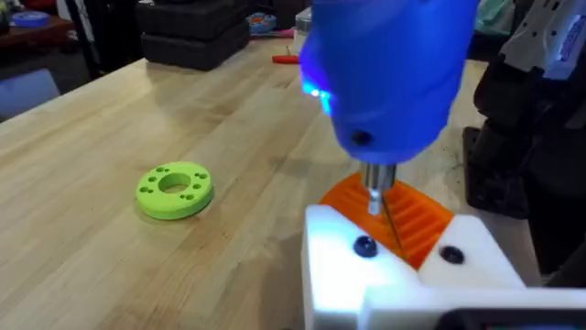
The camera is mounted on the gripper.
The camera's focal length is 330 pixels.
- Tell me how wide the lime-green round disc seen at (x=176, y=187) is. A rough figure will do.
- 84 millimeters
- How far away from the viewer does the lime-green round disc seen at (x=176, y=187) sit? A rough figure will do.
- 420 millimeters
